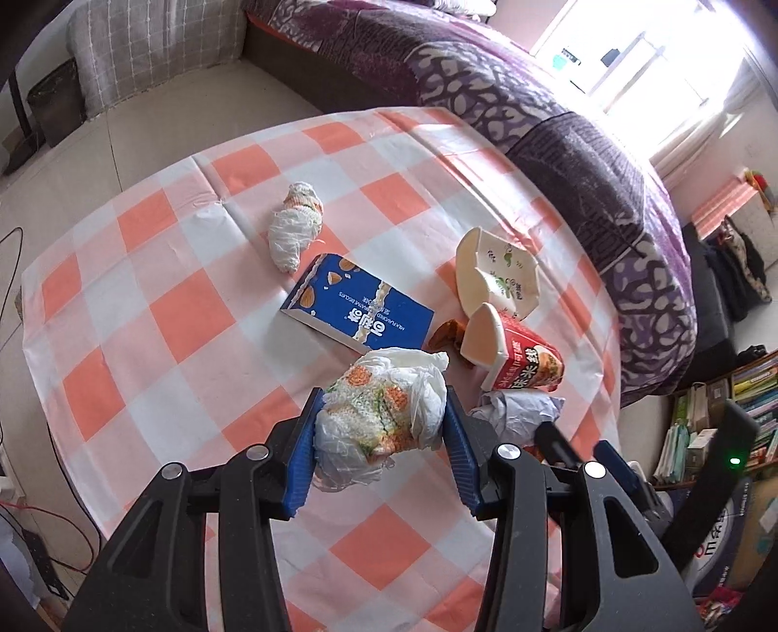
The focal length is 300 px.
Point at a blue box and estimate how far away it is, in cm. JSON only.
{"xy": [339, 299], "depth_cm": 21.0}
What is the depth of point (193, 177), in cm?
22.4
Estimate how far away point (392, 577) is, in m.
0.164
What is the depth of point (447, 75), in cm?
40.6
